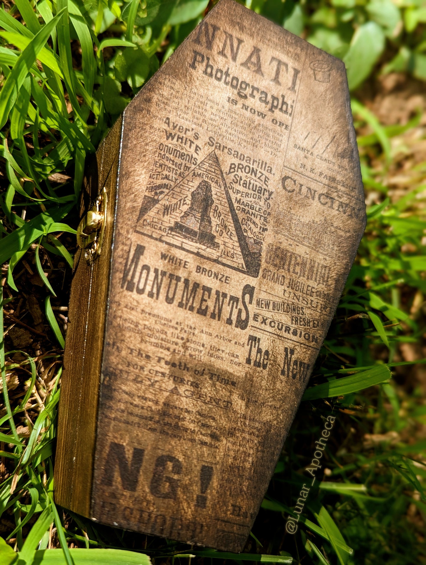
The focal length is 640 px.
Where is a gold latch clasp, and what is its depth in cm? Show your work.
Location: (93, 228)
Edge pixels: (87, 261), (104, 186)
Size in the image = sqrt((104 - 87)^2 + (261 - 186)^2) = 77 px
Actual size ≈ 2.6 cm
Depth = focal length * actual size / size in the image = 640 * 2.6 / 77 = 21.6 cm
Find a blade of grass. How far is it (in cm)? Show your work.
Location: (348, 383)
Edge pixels: (302, 397), (389, 372)
Size in the image = sqrt((389 - 302)^2 + (397 - 372)^2) = 91 px
Actual size ≈ 3.3 cm
Depth = focal length * actual size / size in the image = 640 * 3.3 / 91 = 23.2 cm
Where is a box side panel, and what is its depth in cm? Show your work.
Location: (86, 347)
Edge pixels: (69, 508), (120, 118)
Size in the image = sqrt((120 - 69)^2 + (508 - 118)^2) = 393 px
Actual size ≈ 12.9 cm
Depth = focal length * actual size / size in the image = 640 * 12.9 / 393 = 21.0 cm
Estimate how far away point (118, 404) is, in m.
0.20
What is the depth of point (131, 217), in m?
0.20
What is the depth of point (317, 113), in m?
0.23
